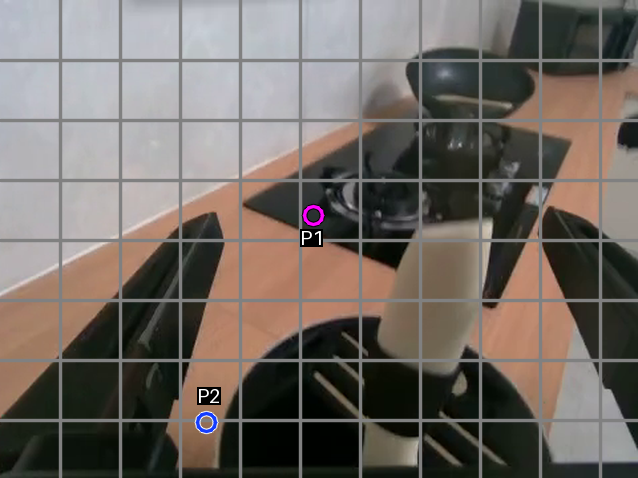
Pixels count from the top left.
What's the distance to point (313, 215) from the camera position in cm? 70 centimeters.
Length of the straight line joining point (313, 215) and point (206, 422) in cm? 38 centimeters.
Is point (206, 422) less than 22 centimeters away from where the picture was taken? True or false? False.
